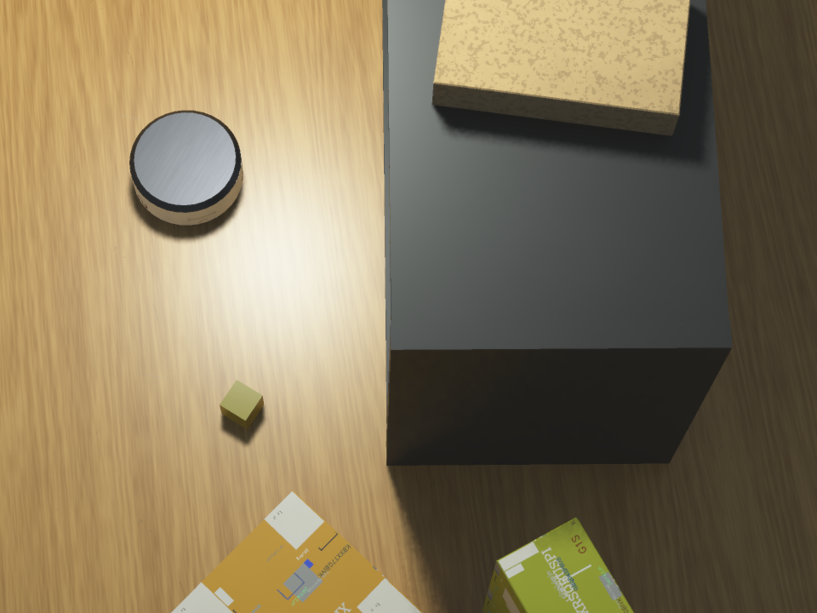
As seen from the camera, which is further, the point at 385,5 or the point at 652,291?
the point at 385,5

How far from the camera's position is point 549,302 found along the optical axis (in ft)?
4.013

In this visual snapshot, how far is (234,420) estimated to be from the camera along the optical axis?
4.808 feet

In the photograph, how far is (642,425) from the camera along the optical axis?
137.1 cm

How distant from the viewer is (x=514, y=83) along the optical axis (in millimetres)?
1238

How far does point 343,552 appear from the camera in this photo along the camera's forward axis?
1410mm

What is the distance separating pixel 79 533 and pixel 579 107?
1.615ft

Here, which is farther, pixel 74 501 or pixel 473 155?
pixel 74 501

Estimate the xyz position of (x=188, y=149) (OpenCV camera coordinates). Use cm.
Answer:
(-16.7, -11.9, 150.6)

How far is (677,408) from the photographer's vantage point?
1.334 meters

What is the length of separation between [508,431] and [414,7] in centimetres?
30.3

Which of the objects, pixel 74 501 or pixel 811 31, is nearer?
pixel 74 501

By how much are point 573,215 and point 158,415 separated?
393mm

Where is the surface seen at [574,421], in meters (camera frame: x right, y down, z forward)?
(0.114, 0.079, 1.361)

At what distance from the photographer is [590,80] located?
1.240 metres

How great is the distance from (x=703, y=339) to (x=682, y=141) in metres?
0.133

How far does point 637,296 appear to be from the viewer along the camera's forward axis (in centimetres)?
122.6
